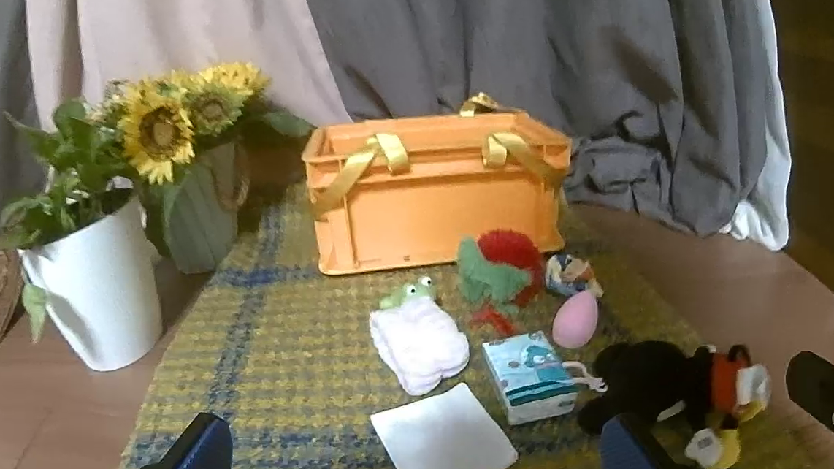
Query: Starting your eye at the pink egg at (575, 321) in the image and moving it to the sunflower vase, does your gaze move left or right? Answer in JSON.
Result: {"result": "left"}
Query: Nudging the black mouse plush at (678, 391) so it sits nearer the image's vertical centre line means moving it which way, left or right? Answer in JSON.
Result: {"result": "left"}
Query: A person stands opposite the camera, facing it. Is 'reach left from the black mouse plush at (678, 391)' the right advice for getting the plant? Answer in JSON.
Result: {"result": "no"}
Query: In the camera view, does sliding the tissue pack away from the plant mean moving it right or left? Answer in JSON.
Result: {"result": "right"}
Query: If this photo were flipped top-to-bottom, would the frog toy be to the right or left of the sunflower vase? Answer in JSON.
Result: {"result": "right"}
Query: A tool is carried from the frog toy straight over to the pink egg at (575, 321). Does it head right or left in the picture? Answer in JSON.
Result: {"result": "right"}
